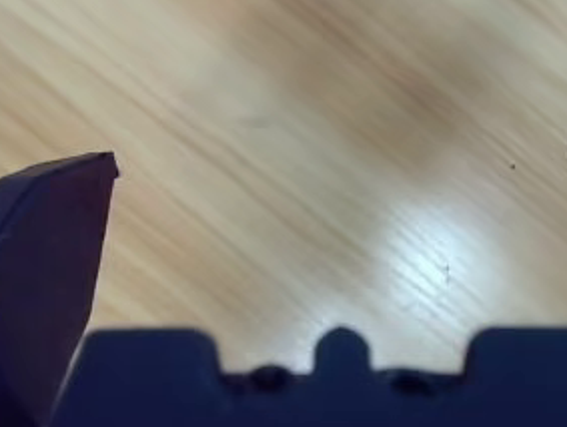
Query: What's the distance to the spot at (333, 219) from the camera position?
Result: 28.5 centimeters
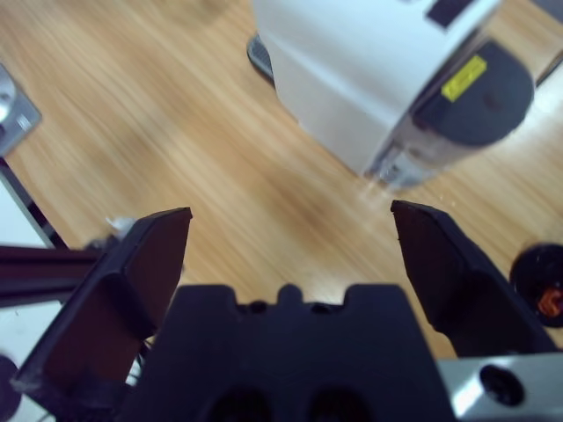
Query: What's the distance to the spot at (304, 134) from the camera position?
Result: 39.2 centimeters
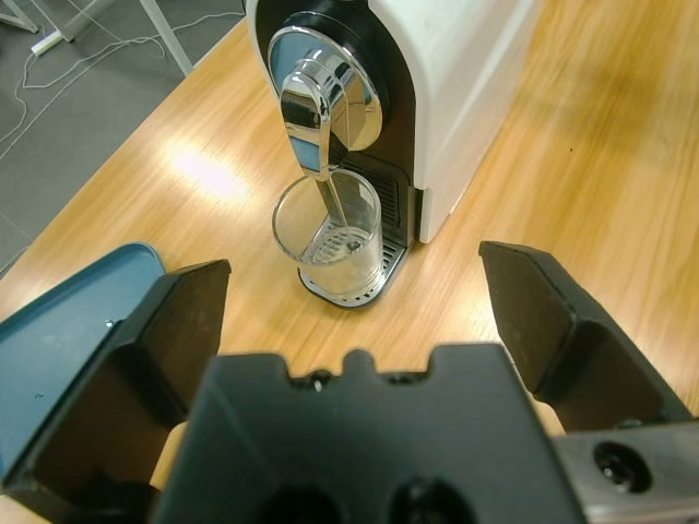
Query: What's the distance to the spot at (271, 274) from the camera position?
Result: 32.3 centimeters
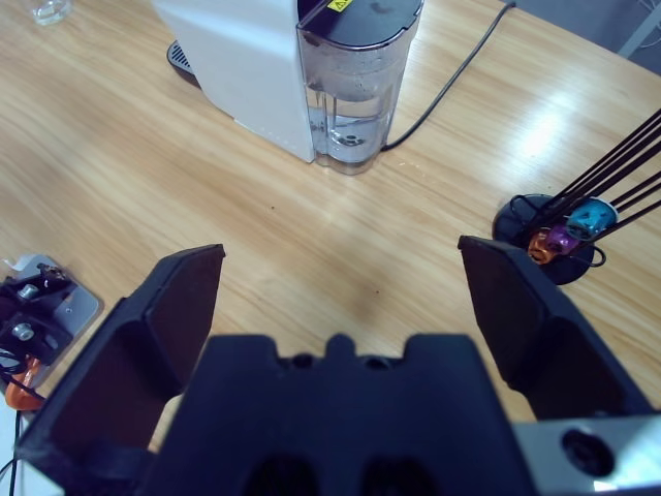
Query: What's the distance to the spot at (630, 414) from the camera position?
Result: 5.2 centimeters
